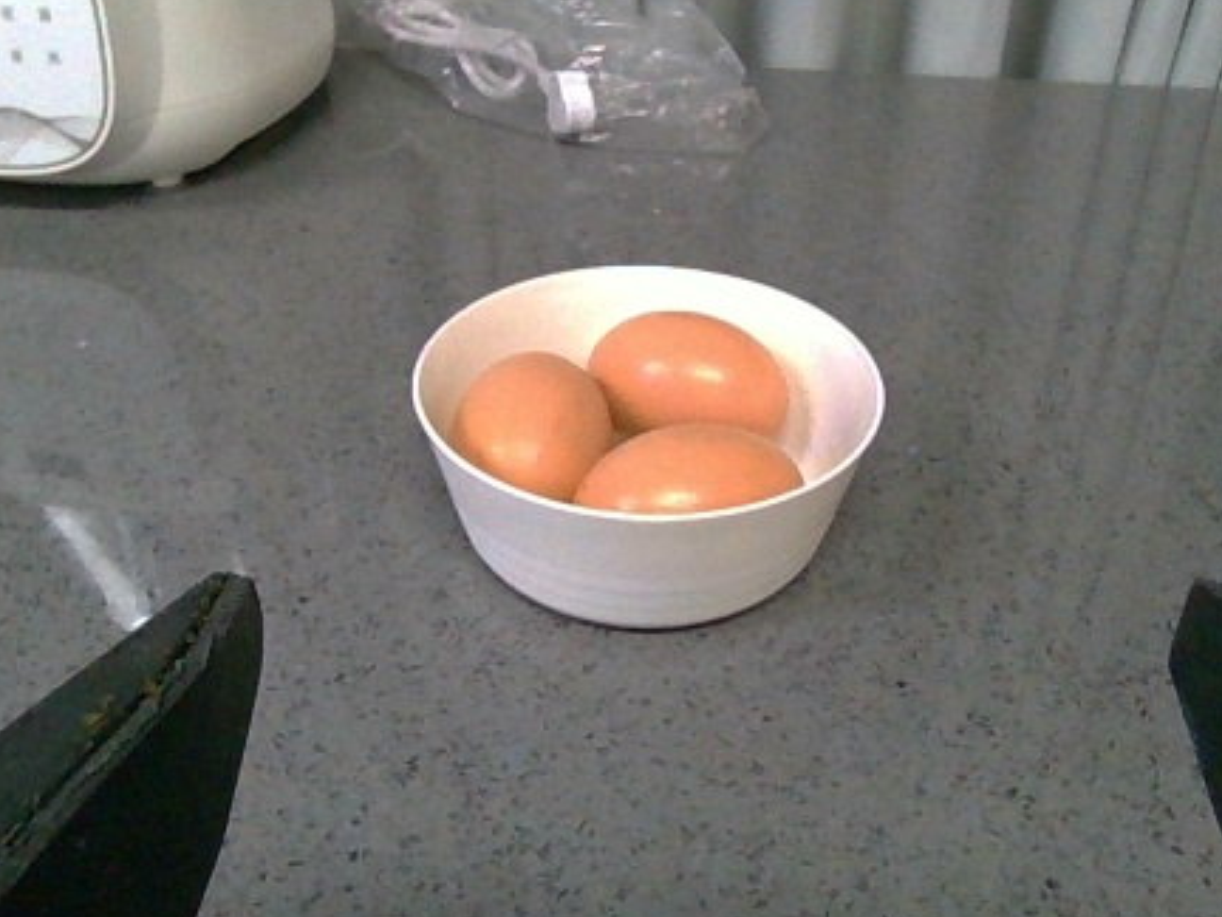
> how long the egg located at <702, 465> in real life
4.9 cm
